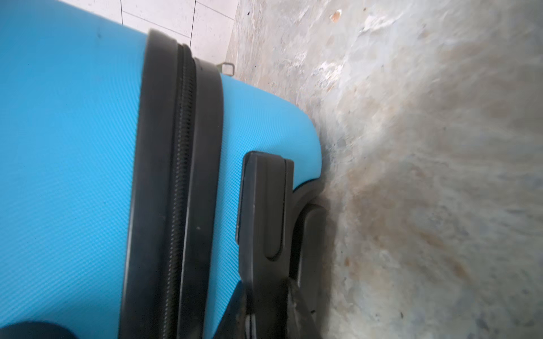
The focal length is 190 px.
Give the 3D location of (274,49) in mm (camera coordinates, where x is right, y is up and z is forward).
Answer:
(15, 151, 229)

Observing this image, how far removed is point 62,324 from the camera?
2.48 inches

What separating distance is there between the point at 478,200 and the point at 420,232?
0.082 feet

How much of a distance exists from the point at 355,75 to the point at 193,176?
12.4cm

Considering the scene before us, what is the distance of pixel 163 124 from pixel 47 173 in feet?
0.124

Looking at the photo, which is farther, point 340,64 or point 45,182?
point 340,64

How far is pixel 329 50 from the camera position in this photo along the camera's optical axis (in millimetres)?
150

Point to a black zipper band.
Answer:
(178, 175)

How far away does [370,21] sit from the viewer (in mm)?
121

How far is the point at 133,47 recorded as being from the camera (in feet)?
0.247

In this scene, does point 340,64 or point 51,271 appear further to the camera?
point 340,64

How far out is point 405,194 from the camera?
3.92 inches

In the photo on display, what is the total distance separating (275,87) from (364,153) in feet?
0.465

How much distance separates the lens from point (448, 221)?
84 millimetres

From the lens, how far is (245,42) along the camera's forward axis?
0.318m

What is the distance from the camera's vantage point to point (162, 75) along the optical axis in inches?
2.87

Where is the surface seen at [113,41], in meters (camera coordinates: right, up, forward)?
(-0.057, 0.051, 0.073)

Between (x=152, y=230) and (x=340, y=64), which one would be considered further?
(x=340, y=64)
